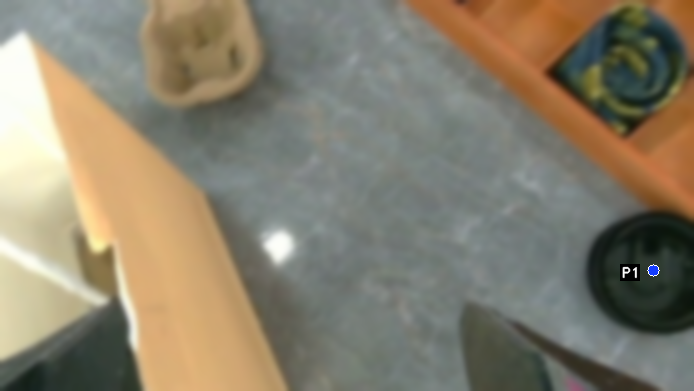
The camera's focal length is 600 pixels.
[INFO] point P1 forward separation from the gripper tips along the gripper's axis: 18.7 centimetres
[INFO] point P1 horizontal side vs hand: right
